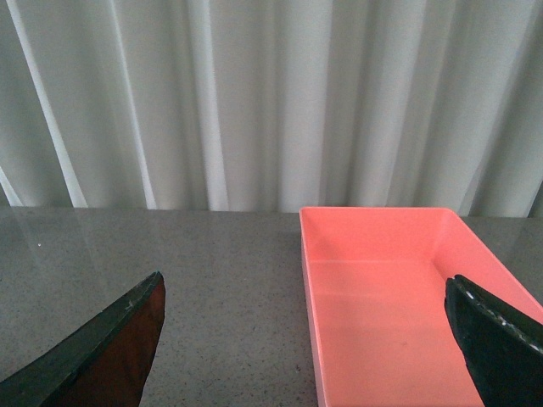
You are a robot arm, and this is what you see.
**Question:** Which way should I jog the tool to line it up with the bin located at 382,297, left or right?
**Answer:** right

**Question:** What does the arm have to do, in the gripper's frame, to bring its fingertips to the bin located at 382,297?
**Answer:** 6.0 inches right; 11.4 inches down; 11.2 inches forward

